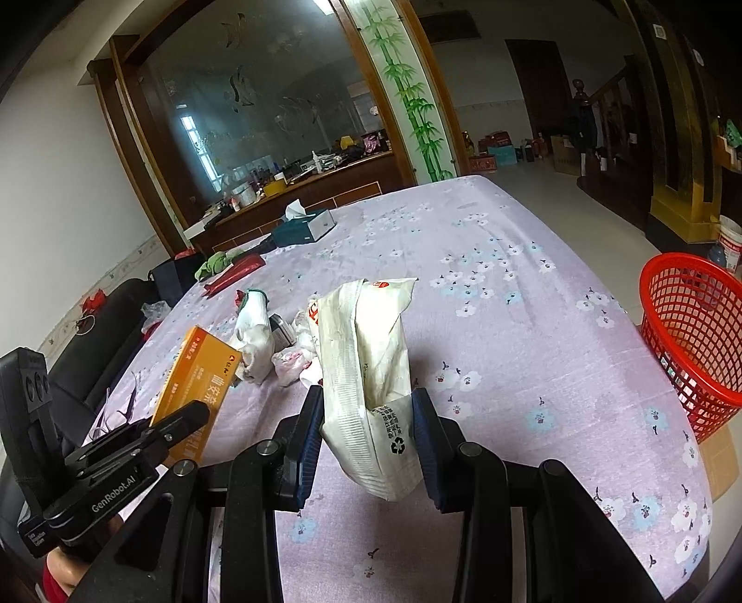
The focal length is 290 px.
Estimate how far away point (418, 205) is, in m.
0.60
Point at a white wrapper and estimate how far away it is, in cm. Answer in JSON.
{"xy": [371, 353], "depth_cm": 11.8}
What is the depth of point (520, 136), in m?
3.27
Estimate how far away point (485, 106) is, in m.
3.13
